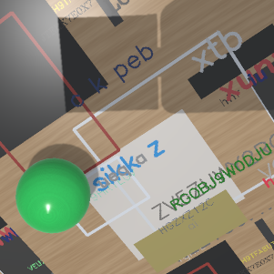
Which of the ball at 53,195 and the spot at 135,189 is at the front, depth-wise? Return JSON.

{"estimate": "ball at 53,195"}

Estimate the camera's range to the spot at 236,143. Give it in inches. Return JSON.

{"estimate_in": 10.5}

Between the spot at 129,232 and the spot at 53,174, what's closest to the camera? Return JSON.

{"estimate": "spot at 53,174"}

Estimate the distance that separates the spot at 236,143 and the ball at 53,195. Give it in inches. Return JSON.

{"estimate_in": 4.2}

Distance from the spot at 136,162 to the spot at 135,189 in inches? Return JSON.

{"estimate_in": 0.7}

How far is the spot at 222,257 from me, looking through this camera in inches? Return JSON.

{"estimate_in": 11.7}

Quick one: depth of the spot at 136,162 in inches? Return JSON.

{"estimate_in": 10.6}

